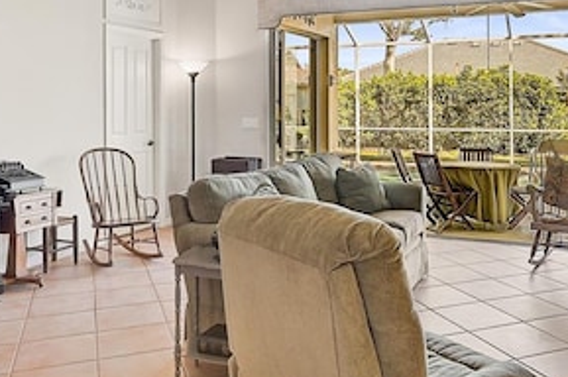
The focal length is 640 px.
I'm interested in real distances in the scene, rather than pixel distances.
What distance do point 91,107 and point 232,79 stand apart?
1.67 meters

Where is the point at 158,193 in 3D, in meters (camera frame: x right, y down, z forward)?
(-1.32, 0.03, 6.96)

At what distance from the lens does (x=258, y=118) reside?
6956mm

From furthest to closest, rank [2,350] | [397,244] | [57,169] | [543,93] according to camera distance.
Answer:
[543,93] > [57,169] > [2,350] > [397,244]

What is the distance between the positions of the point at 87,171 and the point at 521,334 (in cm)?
393

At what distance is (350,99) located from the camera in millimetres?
9067

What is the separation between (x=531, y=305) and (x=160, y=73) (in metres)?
4.35

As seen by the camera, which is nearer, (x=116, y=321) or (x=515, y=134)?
(x=116, y=321)

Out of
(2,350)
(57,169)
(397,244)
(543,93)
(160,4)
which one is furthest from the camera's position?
(543,93)

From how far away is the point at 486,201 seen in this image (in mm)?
6960

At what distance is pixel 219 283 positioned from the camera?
123 inches

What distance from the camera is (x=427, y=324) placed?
3.94 m

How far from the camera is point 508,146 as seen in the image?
8.20 m

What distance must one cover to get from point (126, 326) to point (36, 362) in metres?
0.61

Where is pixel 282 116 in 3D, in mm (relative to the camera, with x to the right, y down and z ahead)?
(-15, -797, 6986)

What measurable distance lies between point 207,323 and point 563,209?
373 centimetres

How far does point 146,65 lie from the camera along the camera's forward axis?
6725 mm

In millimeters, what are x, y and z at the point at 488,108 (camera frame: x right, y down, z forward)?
(2676, -1048, 8230)

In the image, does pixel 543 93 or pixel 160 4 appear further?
pixel 543 93

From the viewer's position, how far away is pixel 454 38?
8.11 meters

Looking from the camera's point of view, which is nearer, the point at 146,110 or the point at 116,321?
the point at 116,321

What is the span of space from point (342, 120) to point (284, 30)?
2537mm

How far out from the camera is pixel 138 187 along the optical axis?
265 inches
